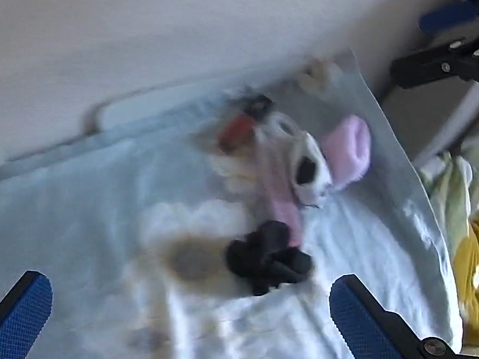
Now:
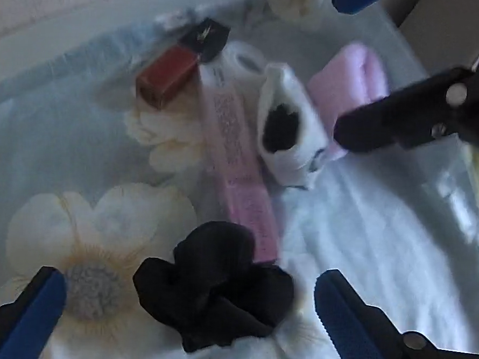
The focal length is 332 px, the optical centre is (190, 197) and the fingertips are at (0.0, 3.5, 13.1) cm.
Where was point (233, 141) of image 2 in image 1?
[276, 176]
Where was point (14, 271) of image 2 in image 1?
[143, 251]
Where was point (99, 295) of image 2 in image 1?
[200, 264]
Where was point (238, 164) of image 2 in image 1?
[279, 190]
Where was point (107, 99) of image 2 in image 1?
[197, 145]
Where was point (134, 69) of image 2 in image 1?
[214, 126]
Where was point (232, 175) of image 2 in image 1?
[276, 196]
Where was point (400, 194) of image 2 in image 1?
[377, 213]
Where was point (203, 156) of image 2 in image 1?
[258, 185]
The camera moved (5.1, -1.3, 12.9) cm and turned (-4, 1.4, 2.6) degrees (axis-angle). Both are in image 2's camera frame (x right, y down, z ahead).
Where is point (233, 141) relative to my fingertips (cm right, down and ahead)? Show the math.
Same point in image 1: (276, 176)
Lens distortion: too large to triangulate
Depth by eye ≈ 18.6 cm
Right of the camera = (x − centre x) × depth ÷ focal length = (233 − 190) × 18.6 ÷ 332 = 2.4 cm
Down from the camera = (y − centre y) × depth ÷ focal length = (141 − 197) × 18.6 ÷ 332 = -3.1 cm
Offset = (right, down, depth) − fingertips = (2.4, -3.1, 18.6) − (0.0, 3.5, 13.1) = (2.4, -6.6, 5.5) cm
Between the fingers? no
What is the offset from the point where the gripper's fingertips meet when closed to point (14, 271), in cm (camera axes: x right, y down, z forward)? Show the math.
Same point in image 1: (143, 251)
Lens distortion: too large to triangulate
Depth by eye ≈ 16.8 cm
Right of the camera ≈ -10.2 cm
Down from the camera ≈ 4.3 cm
Offset = (right, down, depth) − fingertips = (-10.2, 4.3, 16.8) − (0.0, 3.5, 13.1) = (-10.2, 0.8, 3.7) cm
Between the fingers? no
